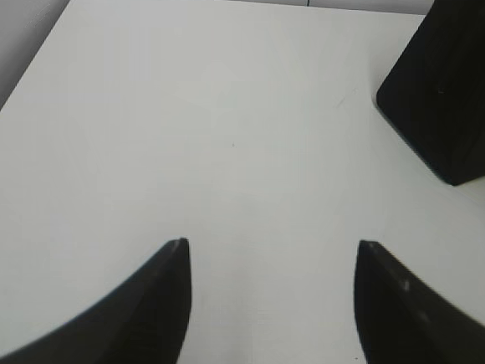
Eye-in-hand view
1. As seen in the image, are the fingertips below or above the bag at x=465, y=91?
below
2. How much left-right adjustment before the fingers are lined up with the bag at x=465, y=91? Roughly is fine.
20 cm to the right
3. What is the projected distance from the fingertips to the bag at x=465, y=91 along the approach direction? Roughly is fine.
31 cm
